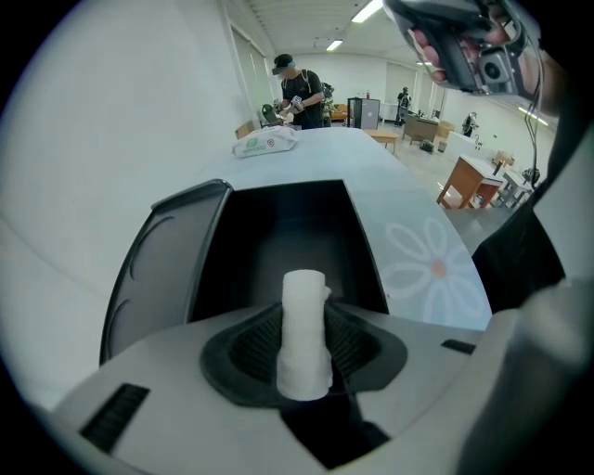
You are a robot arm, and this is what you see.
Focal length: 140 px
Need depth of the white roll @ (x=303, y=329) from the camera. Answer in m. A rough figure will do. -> about 0.09 metres
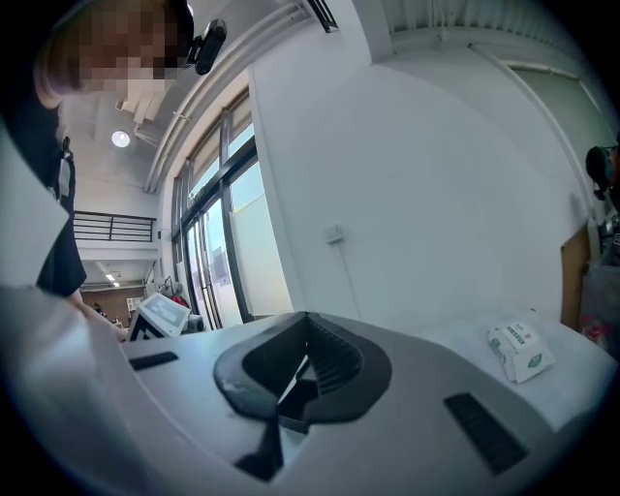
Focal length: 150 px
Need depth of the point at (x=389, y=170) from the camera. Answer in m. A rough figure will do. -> about 0.65 metres
